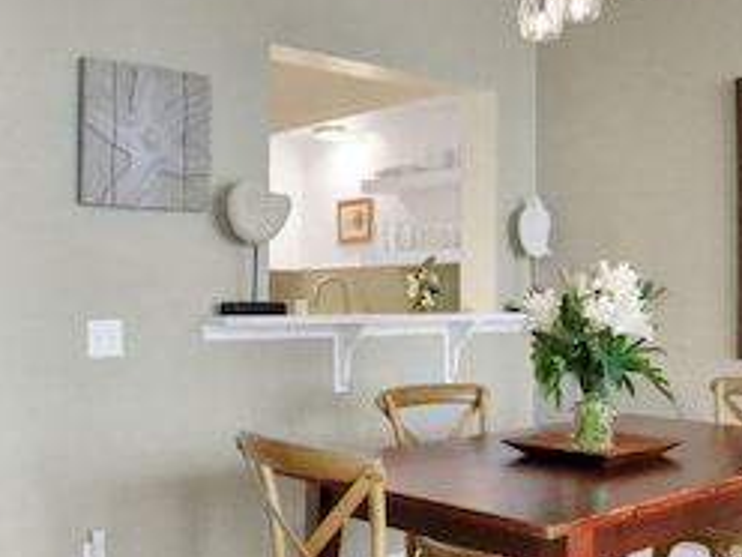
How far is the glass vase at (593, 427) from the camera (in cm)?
255.3
